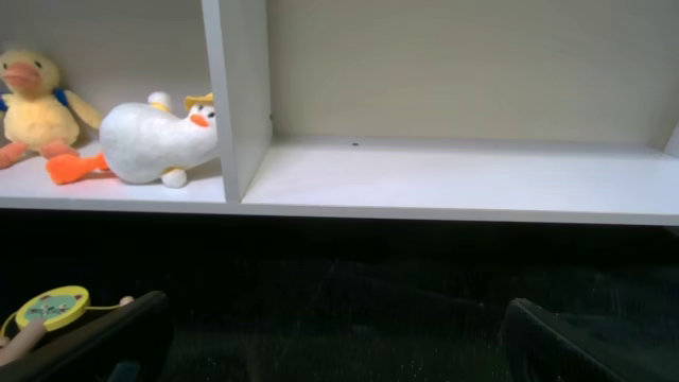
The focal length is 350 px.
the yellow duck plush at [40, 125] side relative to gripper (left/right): Left
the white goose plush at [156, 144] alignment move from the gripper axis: Left: 17.1 centimetres and down: 3.7 centimetres
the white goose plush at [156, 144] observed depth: 31.8 centimetres
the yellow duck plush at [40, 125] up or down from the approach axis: Down
